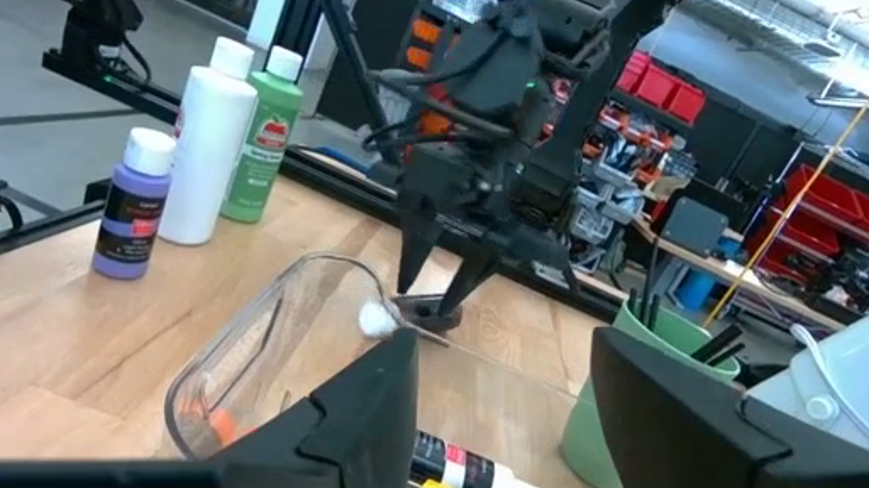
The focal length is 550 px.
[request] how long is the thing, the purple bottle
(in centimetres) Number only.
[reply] 10.1
